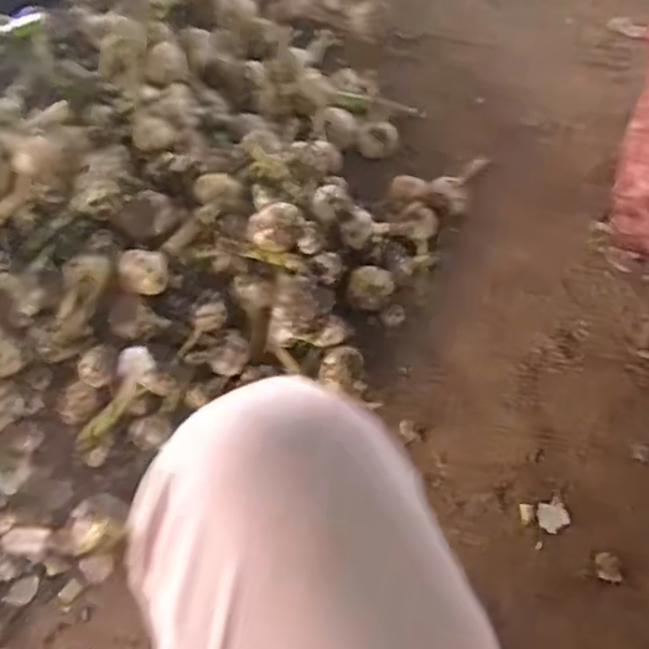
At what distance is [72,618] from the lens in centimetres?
71.5

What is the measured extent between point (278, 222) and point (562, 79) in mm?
617

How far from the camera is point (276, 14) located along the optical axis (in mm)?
1177

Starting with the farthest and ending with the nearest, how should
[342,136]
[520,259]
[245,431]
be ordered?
[342,136] > [520,259] > [245,431]

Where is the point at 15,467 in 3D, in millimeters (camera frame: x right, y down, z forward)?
(-304, 143, 718)

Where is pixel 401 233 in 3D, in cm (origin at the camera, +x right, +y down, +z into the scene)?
(9.5, -10.8, 85.3)

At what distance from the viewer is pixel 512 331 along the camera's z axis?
0.827m

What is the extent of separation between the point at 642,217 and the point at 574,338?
0.649ft

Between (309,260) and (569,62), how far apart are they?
61.1 centimetres

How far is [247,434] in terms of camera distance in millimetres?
328

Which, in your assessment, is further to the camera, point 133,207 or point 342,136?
point 342,136

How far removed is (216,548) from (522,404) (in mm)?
537

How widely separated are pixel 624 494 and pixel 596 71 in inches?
27.53

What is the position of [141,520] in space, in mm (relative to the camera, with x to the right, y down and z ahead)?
(-87, 95, 344)

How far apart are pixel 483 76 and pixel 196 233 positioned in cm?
58.9

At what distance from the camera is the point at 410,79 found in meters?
1.131

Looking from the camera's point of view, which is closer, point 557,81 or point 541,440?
point 541,440

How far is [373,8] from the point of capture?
1.125m

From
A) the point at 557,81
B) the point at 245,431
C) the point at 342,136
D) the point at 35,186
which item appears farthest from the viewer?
the point at 557,81

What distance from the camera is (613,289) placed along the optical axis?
2.806ft

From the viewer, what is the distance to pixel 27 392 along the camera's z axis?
0.729 metres

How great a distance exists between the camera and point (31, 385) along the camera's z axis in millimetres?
719
